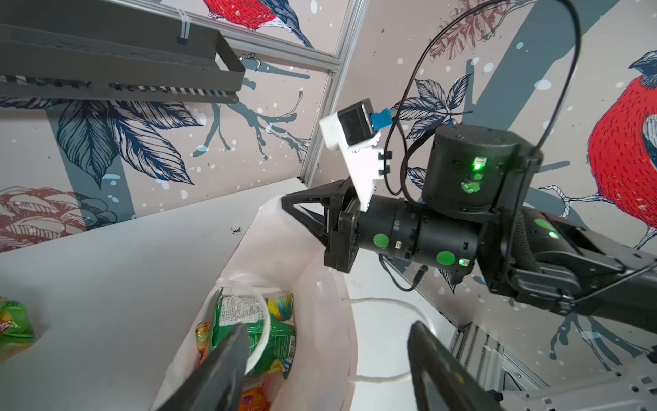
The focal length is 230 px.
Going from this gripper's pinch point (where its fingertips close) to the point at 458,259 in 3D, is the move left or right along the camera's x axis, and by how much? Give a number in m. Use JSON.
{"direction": "right", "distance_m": 0.119}

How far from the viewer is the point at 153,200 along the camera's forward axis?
0.590m

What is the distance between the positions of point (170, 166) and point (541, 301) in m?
0.706

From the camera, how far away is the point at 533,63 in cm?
44.8

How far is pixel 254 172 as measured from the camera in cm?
78.2

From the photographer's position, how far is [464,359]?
1.874 feet

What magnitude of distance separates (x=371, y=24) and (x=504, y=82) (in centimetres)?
37.8

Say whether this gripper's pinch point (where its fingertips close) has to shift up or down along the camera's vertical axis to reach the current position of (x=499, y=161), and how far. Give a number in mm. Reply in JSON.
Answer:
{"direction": "up", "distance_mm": 77}

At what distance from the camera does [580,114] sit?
0.427 m

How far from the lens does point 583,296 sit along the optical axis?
181 millimetres

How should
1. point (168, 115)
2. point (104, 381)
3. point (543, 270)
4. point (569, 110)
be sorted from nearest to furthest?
point (543, 270), point (104, 381), point (569, 110), point (168, 115)

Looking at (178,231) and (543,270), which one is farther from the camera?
(178,231)

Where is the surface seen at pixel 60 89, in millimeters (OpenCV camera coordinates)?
(-318, -124, 275)

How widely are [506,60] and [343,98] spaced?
0.438 meters

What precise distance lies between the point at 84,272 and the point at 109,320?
0.118 meters

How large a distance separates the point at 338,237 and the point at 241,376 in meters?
0.140

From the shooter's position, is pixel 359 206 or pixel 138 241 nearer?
pixel 359 206

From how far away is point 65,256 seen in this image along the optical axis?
1.482ft

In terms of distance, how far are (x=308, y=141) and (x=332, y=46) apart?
0.304 m

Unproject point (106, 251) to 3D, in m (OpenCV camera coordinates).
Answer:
(-0.463, 0.100, 0.484)

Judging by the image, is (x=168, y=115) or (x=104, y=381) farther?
(x=168, y=115)

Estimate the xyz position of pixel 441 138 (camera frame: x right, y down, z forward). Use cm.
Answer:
(9.0, -4.5, 18.3)

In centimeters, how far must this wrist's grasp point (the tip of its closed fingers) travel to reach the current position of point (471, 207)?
15.6

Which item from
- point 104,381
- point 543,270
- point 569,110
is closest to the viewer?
point 543,270

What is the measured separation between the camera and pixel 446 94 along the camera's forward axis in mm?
561

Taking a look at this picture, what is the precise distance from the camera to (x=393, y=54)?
62.8cm

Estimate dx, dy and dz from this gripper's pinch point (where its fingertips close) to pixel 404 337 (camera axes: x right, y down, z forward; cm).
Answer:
(19.0, 26.3, 46.9)
